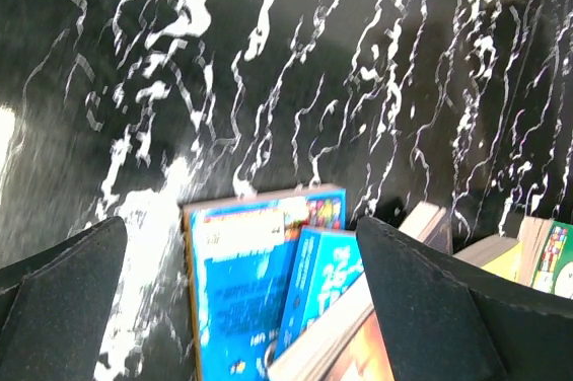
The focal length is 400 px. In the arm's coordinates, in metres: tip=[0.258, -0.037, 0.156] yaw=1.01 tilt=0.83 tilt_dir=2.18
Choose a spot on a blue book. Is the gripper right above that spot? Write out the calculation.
Blue book: pixel (238, 297)
Where the gripper would land: (164, 171)
Gap right in the picture ~ 0.049 m
Gap up in the picture ~ -0.095 m
Picture right, in the arm's axes = (cos(yaw), sin(yaw)) = (cos(1.01), sin(1.01)) = (0.532, 0.847)
Picture up, in the arm's axes = (-sin(yaw), cos(yaw)) = (-0.847, 0.532)
Move = gap right * picture right + gap up * picture up = 0.049 * (0.532, 0.847) + (-0.095) * (-0.847, 0.532) = (0.107, -0.009) m
New position = tip + move = (0.258, -0.037) + (0.107, -0.009) = (0.365, -0.046) m
Length of the move = sqrt(0.107**2 + (-0.009)**2) = 0.107 m
Lined up (within 0.02 m)? 0.107 >= 0.02, so no
